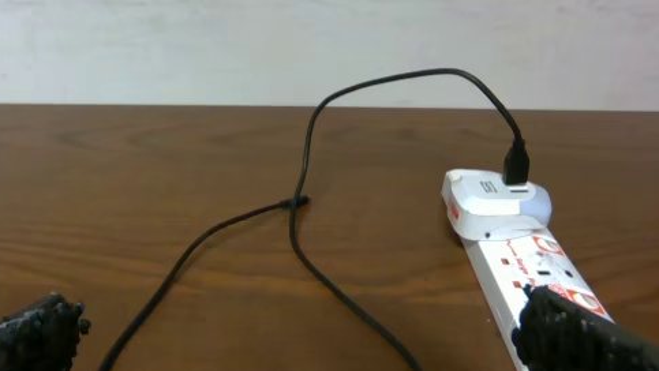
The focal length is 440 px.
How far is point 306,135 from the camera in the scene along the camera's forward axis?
1.726ft

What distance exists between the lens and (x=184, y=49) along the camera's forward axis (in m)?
0.559

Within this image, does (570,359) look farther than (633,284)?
No

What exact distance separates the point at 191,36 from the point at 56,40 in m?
0.186

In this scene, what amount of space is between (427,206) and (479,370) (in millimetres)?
166

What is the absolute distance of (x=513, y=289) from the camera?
29.8cm

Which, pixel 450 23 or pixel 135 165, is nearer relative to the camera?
pixel 135 165

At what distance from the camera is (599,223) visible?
395mm

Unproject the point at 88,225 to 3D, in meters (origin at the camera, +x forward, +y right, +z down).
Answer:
(0.380, -0.218, 0.036)

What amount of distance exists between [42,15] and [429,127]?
0.514m

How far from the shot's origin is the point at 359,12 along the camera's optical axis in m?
0.536

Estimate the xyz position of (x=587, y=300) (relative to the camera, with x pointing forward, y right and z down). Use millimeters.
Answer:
(285, 156, 70)

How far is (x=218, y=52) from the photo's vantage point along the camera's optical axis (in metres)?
0.561

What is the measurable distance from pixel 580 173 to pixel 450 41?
0.704 feet

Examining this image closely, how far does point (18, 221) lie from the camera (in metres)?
0.385

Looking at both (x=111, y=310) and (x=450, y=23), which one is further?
(x=450, y=23)

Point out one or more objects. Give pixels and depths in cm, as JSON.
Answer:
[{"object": "pale wall", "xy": [265, 14], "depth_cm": 53.7}, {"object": "socket", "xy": [524, 266], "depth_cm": 31.1}]

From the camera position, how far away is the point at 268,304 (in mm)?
312
